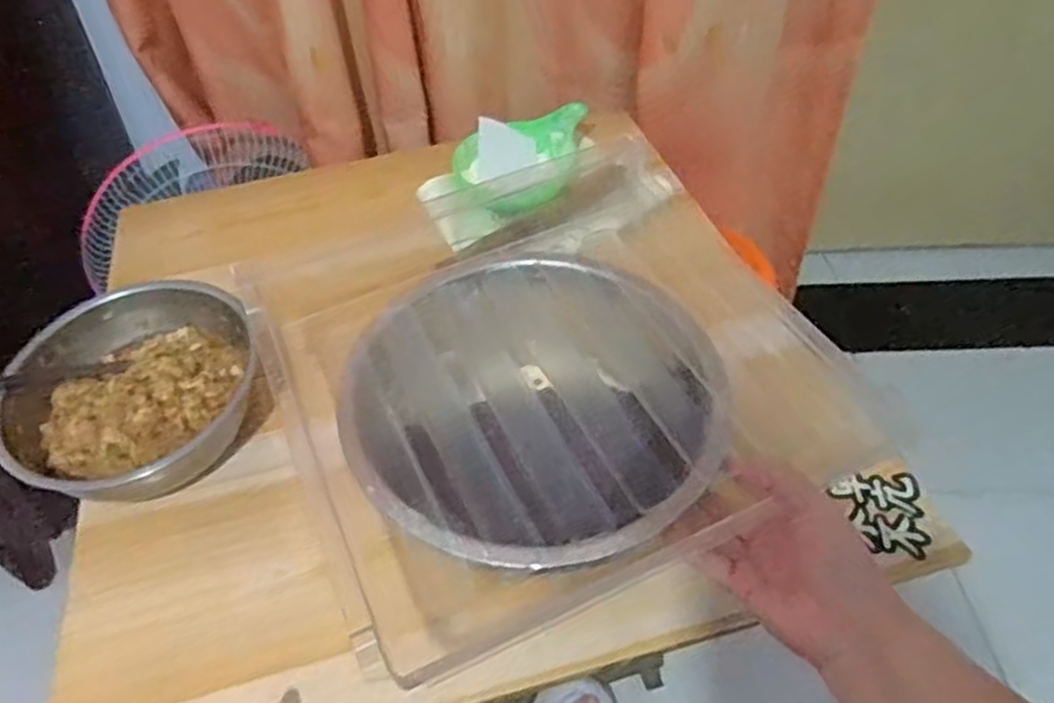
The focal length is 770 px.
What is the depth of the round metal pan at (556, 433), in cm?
58.7
